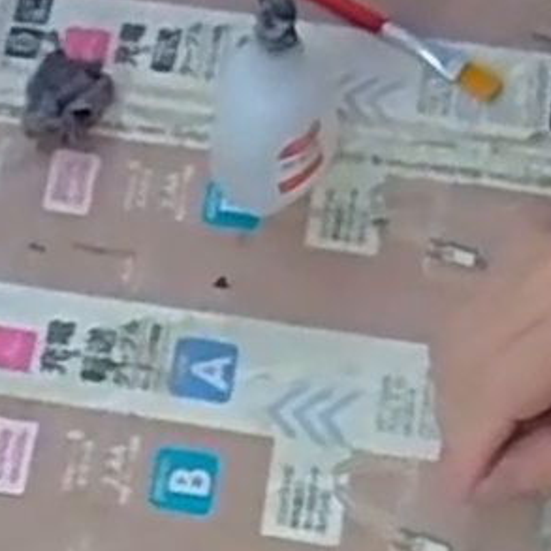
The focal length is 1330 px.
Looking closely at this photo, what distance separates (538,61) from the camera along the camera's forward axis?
1.536 feet

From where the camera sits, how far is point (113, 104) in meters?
0.46

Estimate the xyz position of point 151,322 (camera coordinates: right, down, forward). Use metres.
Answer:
(-0.040, 0.015, 0.424)

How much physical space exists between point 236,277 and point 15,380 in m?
0.08

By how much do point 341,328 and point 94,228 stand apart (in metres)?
0.09

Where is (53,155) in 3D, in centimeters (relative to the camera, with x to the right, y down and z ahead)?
(-7.5, -4.1, 44.6)

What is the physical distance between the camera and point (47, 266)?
432mm

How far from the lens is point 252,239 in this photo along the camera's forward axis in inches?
17.27

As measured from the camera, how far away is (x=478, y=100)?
463mm

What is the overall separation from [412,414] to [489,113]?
0.11m

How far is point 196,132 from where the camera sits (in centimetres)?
45.2

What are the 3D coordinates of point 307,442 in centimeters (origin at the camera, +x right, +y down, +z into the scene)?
(1.0, 5.1, 41.0)

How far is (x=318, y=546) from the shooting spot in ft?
1.30

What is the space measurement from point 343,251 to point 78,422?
0.10m

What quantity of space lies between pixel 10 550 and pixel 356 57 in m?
0.20

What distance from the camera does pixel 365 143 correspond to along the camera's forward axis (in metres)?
0.45

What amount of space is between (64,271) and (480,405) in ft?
0.47

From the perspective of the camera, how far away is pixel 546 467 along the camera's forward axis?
1.240ft
